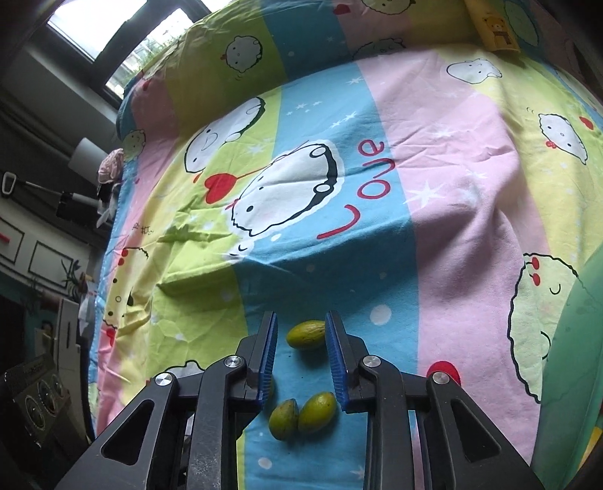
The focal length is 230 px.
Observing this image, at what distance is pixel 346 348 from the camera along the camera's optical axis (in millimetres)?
89

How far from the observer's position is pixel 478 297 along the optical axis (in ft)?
0.30

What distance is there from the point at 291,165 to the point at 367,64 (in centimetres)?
21.6

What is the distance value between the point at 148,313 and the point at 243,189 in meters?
0.18

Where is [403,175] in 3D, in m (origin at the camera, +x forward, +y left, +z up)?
(0.143, -0.072, 0.057)

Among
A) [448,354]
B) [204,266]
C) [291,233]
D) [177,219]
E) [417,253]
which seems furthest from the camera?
[177,219]

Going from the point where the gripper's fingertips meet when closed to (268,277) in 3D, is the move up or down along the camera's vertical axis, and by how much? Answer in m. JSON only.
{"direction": "up", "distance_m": 0.024}

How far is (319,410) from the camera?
0.11 meters

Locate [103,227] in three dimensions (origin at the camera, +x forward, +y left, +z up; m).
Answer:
(0.522, 0.601, 0.095)

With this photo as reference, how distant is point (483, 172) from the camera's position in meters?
0.10

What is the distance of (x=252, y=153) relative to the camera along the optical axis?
24.8 centimetres

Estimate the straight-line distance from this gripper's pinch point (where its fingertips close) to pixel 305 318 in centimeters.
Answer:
1.9

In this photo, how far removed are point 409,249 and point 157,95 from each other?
1.816 ft

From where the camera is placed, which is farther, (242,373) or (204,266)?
(204,266)

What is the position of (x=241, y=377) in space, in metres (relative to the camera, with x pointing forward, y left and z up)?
(0.075, 0.021, -0.043)

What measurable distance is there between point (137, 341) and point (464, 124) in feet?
1.38

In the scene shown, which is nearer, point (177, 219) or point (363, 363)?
point (363, 363)

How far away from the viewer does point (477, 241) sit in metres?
0.09

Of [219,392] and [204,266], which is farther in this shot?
[204,266]

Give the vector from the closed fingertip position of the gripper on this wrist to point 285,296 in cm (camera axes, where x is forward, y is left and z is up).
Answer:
(2.1, 1.0, 1.2)

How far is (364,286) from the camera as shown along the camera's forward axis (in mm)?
132

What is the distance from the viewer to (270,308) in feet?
0.52

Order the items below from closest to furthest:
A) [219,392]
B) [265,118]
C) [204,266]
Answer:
[219,392] < [204,266] < [265,118]

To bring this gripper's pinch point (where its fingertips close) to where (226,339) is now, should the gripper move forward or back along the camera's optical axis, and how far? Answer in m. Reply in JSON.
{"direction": "forward", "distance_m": 0.042}

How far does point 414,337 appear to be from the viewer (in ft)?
0.36

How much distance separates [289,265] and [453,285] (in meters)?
0.10

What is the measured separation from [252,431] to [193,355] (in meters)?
0.08
